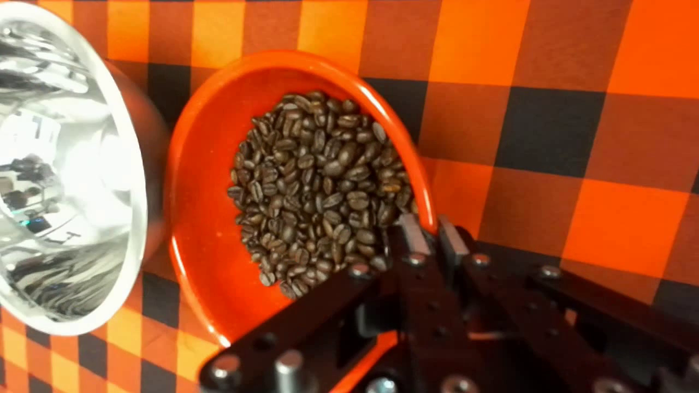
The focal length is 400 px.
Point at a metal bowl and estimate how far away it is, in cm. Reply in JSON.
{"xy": [81, 121], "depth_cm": 30.4}
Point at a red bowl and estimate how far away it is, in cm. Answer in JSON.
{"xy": [234, 303], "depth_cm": 23.3}
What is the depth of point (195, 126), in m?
0.205
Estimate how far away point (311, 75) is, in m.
0.185
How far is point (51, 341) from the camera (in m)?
0.405
